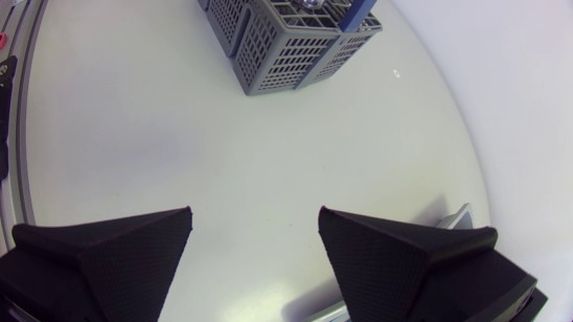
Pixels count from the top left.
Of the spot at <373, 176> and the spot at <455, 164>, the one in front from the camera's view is the spot at <373, 176>.
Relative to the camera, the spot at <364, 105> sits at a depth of 13.9 inches.
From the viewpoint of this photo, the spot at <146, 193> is 7.8 inches away.
